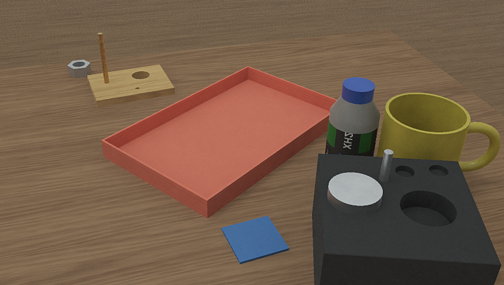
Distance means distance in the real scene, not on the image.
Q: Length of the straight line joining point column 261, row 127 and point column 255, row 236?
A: Around 179 mm.
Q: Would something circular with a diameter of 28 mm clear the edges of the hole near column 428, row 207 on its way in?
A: Yes.
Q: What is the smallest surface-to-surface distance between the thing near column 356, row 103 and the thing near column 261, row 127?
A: Around 32 mm.
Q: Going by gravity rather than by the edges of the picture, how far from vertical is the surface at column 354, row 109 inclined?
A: Around 30°.
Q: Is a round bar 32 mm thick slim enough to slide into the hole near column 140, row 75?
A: No.
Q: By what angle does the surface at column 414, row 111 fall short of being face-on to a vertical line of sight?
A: Around 90°.
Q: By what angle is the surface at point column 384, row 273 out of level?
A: Around 90°.
